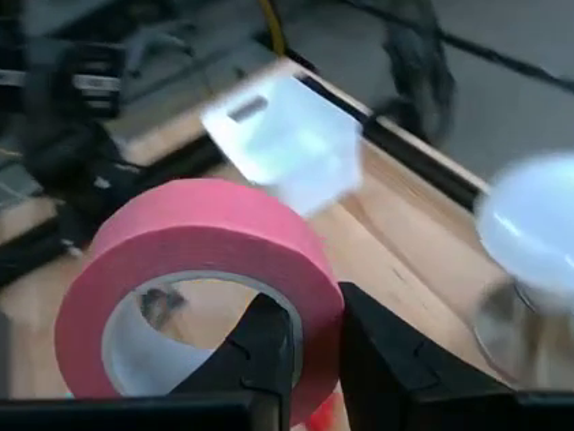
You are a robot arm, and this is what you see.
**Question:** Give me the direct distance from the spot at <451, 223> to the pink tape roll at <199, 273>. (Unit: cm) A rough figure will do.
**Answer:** 43

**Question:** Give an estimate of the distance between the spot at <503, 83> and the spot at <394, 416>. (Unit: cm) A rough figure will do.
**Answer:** 217

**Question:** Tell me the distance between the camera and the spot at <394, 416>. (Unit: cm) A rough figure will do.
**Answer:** 7

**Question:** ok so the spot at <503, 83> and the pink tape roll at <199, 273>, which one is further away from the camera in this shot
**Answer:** spot at <503, 83>

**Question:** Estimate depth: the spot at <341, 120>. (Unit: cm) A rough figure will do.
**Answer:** 51

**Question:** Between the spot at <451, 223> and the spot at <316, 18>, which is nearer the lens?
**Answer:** spot at <451, 223>

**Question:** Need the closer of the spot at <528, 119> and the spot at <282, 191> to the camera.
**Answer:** spot at <282, 191>

